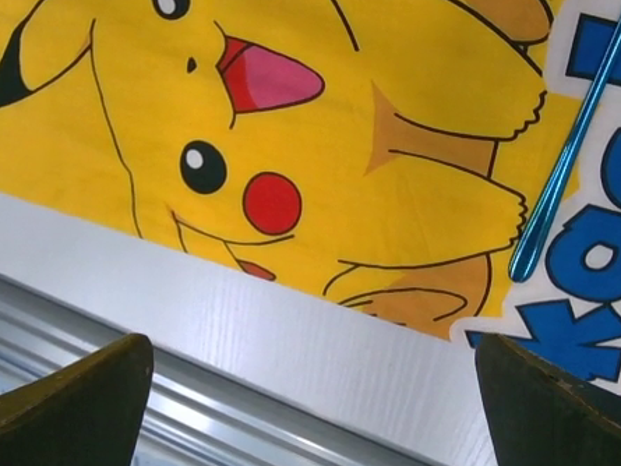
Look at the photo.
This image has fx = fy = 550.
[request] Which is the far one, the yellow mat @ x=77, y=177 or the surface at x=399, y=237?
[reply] yellow mat @ x=77, y=177
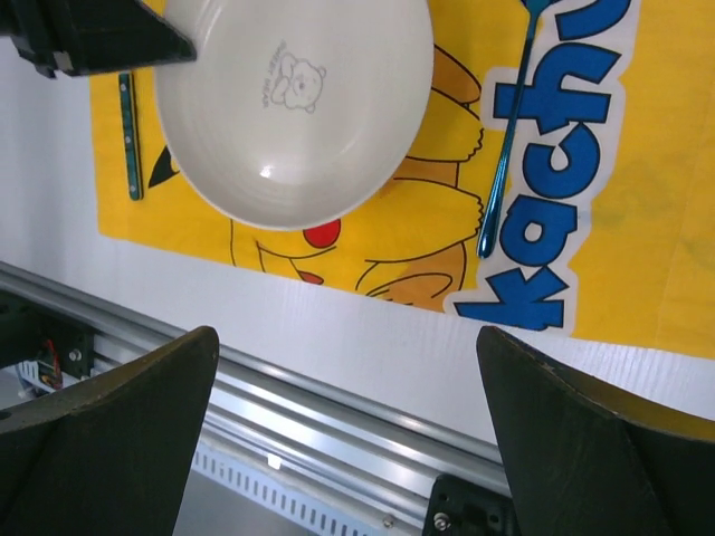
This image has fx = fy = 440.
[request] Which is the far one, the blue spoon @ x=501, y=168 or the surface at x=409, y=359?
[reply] surface at x=409, y=359
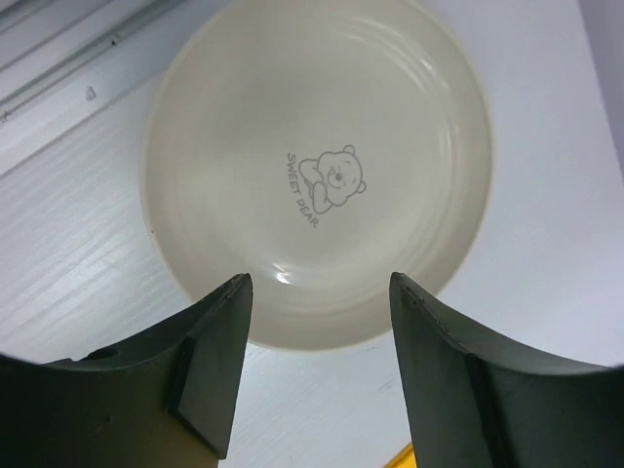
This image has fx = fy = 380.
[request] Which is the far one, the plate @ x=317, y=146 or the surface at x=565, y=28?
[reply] surface at x=565, y=28
